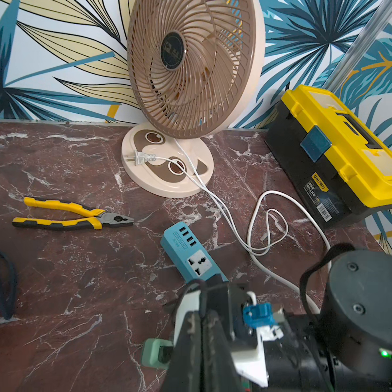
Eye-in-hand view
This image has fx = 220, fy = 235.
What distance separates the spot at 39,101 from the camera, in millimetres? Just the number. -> 479
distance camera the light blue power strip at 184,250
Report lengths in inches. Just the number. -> 14.9
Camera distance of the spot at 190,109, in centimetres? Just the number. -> 35.0
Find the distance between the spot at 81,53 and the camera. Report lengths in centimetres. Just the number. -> 43.9
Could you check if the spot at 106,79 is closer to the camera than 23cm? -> no
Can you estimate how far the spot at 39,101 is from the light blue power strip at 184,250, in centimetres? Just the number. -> 43.6
